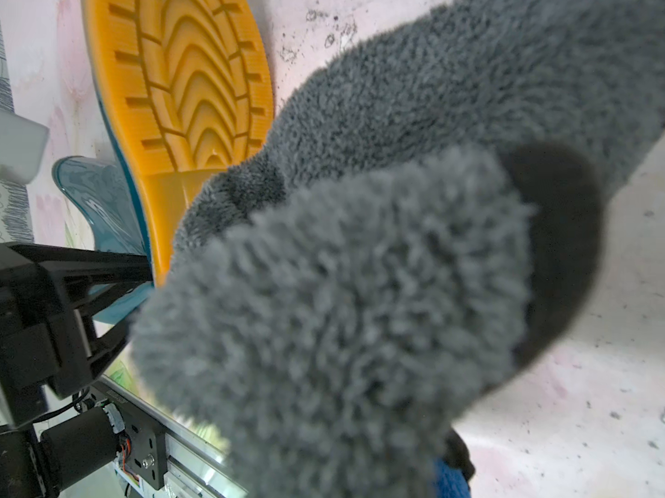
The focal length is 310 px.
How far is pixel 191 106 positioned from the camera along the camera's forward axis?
0.535 ft

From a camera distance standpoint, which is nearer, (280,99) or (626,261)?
(626,261)

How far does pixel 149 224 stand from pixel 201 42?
0.307 feet

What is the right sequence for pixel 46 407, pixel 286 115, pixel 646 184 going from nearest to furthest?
pixel 286 115, pixel 646 184, pixel 46 407

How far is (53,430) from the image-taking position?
0.364 metres

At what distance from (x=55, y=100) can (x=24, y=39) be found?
12.1 centimetres

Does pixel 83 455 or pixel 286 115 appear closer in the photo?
pixel 286 115

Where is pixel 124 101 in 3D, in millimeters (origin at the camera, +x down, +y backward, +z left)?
(-62, -145, 92)

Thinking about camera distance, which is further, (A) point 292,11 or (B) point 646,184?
(A) point 292,11

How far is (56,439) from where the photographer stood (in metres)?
0.358

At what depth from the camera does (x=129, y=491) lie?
401 mm

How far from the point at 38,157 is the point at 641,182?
0.280m

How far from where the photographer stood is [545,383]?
13.8cm

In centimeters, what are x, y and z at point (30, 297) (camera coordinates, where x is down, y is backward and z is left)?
(2.2, -16.8, 15.1)

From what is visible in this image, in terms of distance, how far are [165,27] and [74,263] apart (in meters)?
0.129

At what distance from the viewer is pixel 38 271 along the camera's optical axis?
0.568ft

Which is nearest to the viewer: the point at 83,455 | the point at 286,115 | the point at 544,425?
the point at 286,115

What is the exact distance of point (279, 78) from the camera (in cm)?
20.2

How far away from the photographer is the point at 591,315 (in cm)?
12.5

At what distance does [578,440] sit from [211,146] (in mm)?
225

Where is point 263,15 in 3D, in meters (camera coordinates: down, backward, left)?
(-0.142, -0.204, 0.044)

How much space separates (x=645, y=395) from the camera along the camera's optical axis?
0.118 metres
